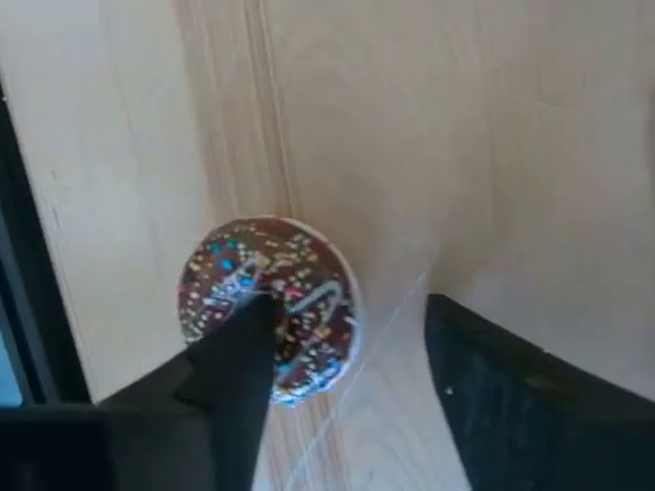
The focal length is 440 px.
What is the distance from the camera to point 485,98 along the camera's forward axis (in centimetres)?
9.3

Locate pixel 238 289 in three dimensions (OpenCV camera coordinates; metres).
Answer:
(-0.020, 0.010, 0.102)

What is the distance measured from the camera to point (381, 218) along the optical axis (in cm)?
10.6

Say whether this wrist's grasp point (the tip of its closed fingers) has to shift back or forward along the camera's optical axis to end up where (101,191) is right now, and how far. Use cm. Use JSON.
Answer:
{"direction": "forward", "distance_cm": 2.1}

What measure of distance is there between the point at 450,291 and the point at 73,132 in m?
0.115

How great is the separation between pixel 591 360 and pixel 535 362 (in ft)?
0.128

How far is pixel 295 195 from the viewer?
0.112 m

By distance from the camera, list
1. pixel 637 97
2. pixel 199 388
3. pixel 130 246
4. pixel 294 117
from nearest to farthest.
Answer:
pixel 199 388 < pixel 637 97 < pixel 294 117 < pixel 130 246

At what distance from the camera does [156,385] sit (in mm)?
61

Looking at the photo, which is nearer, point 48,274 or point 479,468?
point 479,468

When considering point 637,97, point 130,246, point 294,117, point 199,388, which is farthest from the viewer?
point 130,246

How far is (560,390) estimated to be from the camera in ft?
0.204

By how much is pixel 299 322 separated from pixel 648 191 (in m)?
0.076

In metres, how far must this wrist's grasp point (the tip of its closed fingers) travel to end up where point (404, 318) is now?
0.011

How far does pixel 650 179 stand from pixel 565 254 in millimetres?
21

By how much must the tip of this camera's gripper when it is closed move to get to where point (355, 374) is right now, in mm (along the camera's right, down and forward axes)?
(0, 16, 10)

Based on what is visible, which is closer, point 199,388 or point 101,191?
point 199,388

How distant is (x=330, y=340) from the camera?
0.346 ft

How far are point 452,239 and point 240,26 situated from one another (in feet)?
0.231

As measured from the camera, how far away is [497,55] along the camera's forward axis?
90mm

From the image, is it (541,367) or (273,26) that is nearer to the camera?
(541,367)

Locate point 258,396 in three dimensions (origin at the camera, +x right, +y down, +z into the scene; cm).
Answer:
(-1.3, 2.8, 8.3)

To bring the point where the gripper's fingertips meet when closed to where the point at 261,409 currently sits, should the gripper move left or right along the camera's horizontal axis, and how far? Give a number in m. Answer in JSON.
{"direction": "left", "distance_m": 0.021}

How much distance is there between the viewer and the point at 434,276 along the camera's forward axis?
10.6 cm

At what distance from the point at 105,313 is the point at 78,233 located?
26 millimetres

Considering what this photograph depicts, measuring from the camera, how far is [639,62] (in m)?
0.083

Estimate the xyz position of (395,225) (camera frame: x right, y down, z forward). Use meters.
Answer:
(0.016, -0.005, 0.105)
